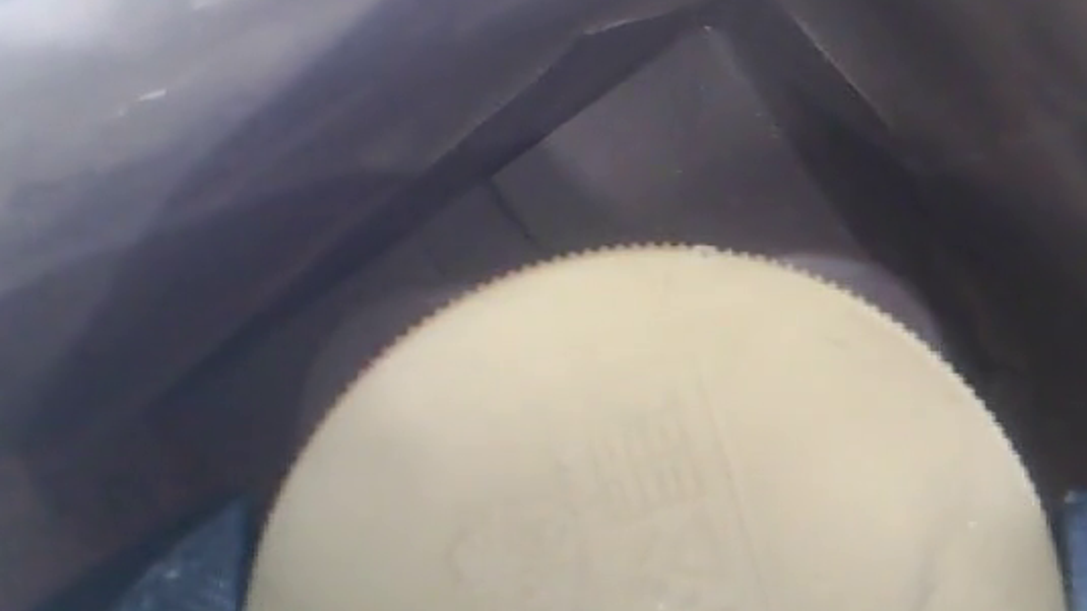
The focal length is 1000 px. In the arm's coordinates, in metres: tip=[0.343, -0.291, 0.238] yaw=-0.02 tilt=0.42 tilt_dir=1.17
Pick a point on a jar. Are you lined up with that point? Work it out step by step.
Jar: pixel (651, 547)
Going straight down, the gripper lands at: (661, 563)
Offset right in the picture ≈ -0.006 m
Offset up in the picture ≈ 0.009 m
Picture right, in the arm's axes = (cos(yaw), sin(yaw)) = (cos(-0.02), sin(-0.02)) = (1.000, -0.020)
Picture up, in the arm's axes = (-sin(yaw), cos(yaw)) = (0.020, 1.000)
Move = offset right × picture right + offset up × picture up = -0.006 × (1.000, -0.020) + 0.009 × (0.020, 1.000) = (-0.006, 0.009) m
Goal = tip + move = (0.343, -0.291) + (-0.006, 0.009) = (0.337, -0.282) m
Distance to move = √((-0.006)² + 0.009²) = 0.011 m
Lined up (within 0.02 m)? 0.011 < 0.02, so yes
